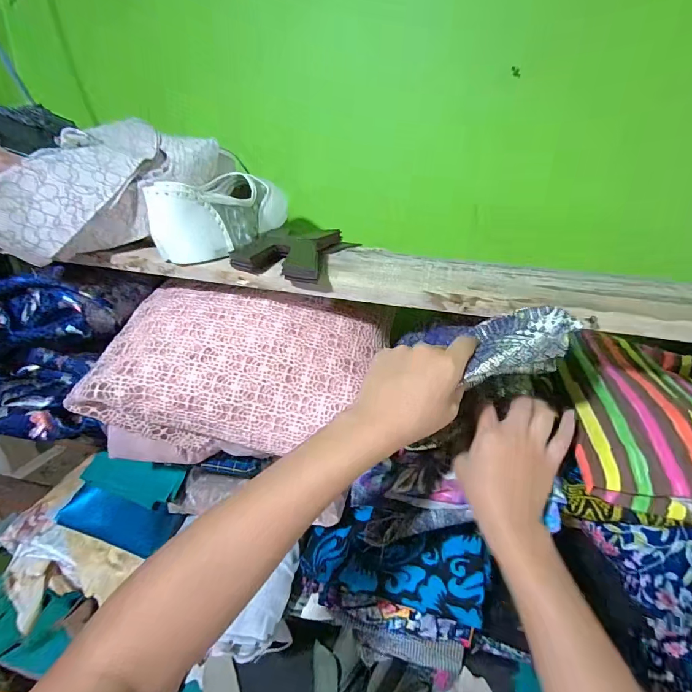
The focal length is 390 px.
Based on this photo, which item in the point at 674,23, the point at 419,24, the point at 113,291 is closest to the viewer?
the point at 113,291

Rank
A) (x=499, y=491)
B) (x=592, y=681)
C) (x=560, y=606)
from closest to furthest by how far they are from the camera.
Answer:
(x=592, y=681), (x=560, y=606), (x=499, y=491)

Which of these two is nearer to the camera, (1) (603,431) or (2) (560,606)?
(2) (560,606)

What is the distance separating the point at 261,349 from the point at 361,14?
658 mm

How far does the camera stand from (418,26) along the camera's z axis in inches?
27.84

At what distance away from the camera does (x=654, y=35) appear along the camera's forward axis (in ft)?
1.990

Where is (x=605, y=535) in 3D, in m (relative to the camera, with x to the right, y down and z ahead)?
(0.254, 0.185, 0.379)

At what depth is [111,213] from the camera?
41.1cm

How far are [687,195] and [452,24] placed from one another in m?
0.501

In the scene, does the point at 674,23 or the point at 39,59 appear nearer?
the point at 674,23

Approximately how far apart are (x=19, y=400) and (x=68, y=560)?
259 mm

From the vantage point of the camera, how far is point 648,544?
349mm

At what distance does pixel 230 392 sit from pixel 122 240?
0.722 feet

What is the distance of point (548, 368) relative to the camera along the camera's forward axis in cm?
32.9

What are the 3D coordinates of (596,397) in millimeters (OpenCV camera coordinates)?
(263, 54, 405)

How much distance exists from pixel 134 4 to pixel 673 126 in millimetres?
996

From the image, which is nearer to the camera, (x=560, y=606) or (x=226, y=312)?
(x=560, y=606)

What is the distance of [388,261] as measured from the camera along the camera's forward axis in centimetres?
46.7

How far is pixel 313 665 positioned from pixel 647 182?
100.3cm

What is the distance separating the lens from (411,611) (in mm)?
461

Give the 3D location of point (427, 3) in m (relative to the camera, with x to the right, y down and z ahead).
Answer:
(0.147, -0.614, 0.692)

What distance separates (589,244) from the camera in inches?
28.25

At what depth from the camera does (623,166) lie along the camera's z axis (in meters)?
0.669
